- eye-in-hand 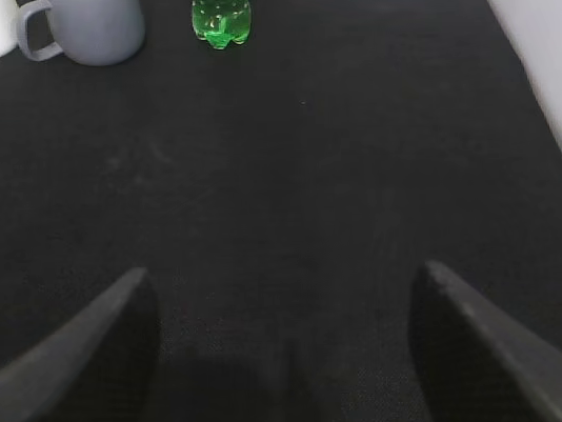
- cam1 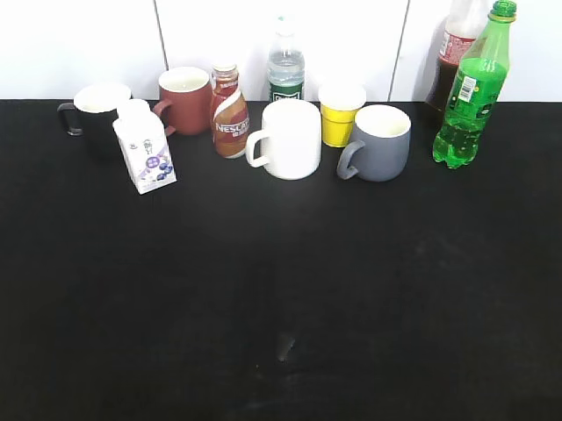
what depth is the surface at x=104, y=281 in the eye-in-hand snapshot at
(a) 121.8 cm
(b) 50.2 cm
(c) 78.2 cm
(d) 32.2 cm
d
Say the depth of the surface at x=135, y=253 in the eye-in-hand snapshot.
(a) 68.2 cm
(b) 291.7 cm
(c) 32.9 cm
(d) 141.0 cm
c
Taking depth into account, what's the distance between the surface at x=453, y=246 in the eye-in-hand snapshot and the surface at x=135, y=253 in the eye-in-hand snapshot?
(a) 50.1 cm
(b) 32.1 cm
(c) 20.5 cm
c
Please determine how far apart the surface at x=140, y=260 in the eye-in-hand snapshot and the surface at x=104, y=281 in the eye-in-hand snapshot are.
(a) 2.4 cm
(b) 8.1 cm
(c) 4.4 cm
a
